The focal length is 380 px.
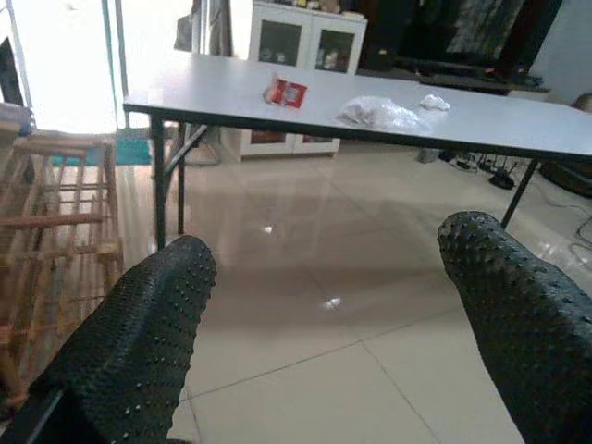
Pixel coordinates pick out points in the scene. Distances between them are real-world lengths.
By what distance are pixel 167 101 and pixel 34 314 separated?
508 millimetres

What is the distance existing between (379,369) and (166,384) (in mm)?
1119

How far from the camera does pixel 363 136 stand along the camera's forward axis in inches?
30.95

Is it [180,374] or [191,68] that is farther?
[191,68]

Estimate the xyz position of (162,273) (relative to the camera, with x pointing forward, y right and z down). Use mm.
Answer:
(75, -27, 10)

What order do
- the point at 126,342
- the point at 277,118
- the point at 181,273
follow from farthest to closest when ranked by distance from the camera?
the point at 277,118
the point at 181,273
the point at 126,342

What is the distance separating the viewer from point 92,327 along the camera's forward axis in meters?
0.061

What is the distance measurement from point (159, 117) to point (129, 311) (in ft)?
2.416

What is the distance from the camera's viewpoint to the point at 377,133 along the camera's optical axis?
30.91 inches

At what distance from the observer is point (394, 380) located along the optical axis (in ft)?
3.473

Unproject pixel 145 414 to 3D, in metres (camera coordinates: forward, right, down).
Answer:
(0.062, -0.025, 0.032)

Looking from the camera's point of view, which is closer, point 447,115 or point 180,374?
point 180,374

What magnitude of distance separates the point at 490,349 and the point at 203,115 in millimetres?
741

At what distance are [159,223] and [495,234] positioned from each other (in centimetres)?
86.1

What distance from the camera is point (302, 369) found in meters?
1.039

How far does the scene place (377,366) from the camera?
1.089 meters

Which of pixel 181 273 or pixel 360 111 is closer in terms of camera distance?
pixel 181 273

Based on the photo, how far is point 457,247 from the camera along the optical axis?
3.65 inches

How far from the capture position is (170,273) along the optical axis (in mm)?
77

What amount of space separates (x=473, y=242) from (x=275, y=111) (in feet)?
2.493

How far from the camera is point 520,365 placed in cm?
6.6

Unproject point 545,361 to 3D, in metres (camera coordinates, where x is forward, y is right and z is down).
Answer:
(0.062, 0.041, 0.023)

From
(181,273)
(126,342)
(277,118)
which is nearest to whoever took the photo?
(126,342)
